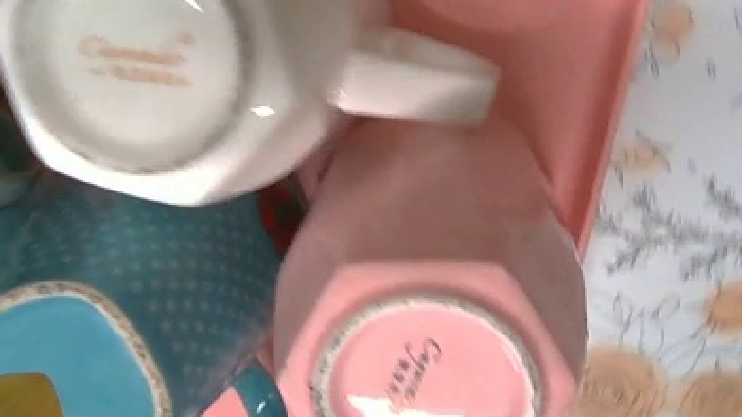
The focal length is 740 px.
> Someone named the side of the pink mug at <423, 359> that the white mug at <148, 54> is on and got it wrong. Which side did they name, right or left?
right
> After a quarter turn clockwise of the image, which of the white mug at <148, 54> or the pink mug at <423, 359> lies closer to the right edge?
the white mug
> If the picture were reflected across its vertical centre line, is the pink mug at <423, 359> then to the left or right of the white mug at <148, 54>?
left
